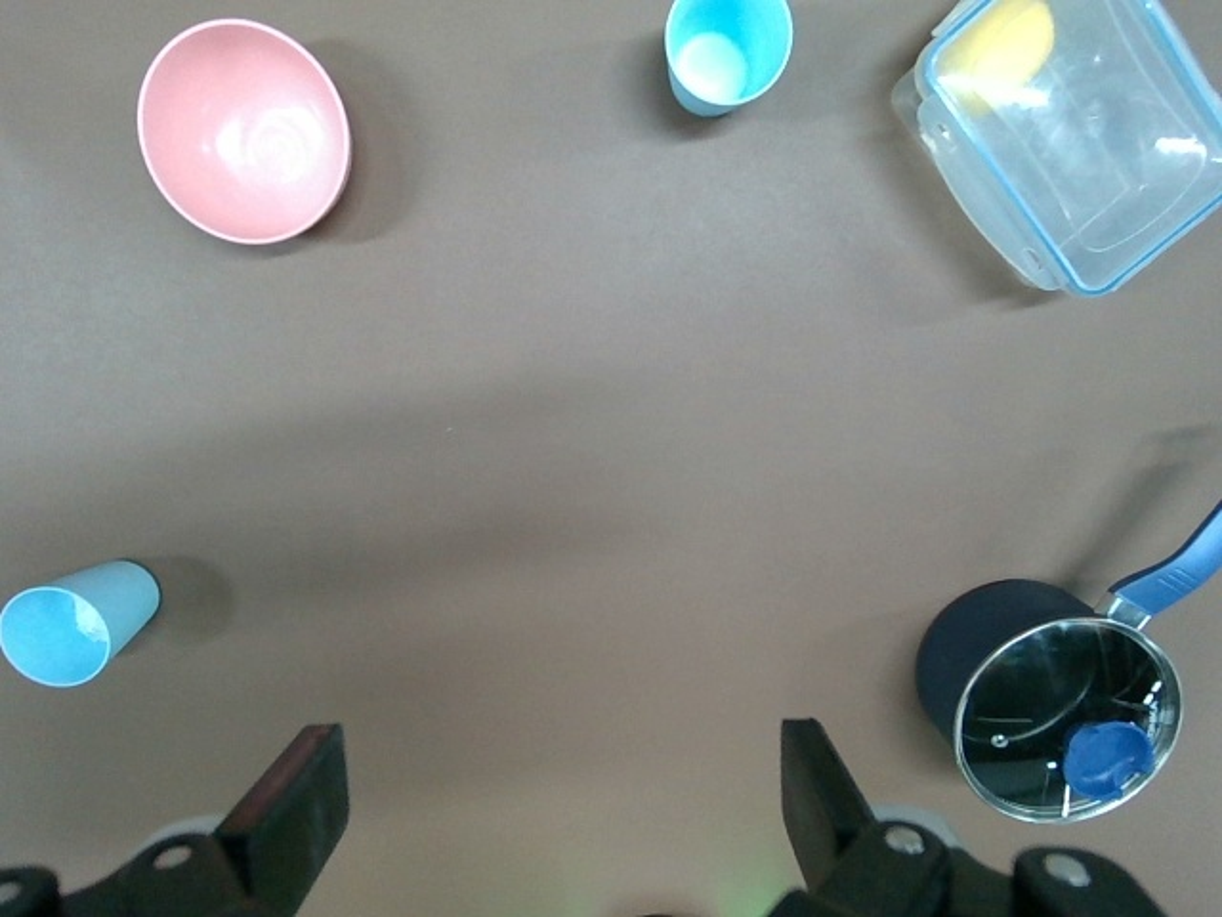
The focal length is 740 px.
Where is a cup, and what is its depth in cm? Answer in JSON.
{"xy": [69, 625], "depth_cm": 56.4}
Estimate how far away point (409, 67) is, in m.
0.514
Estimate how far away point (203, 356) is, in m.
0.559
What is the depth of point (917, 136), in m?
0.525
